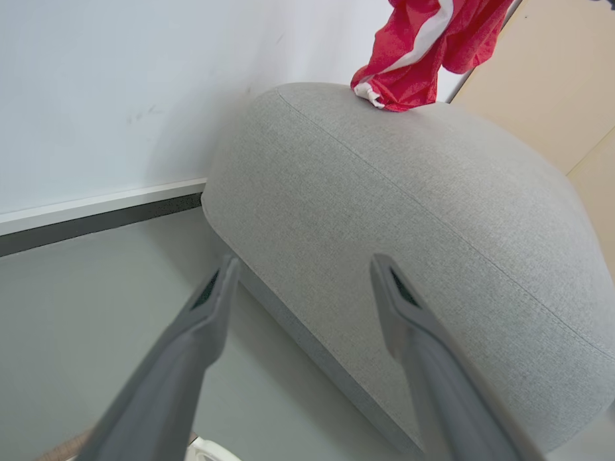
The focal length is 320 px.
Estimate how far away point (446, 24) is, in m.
0.362
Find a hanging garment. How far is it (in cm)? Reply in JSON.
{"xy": [428, 52], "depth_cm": 38.6}
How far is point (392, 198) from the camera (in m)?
0.353
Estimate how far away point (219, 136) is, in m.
0.608
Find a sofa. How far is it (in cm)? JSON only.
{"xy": [403, 218], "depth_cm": 34.6}
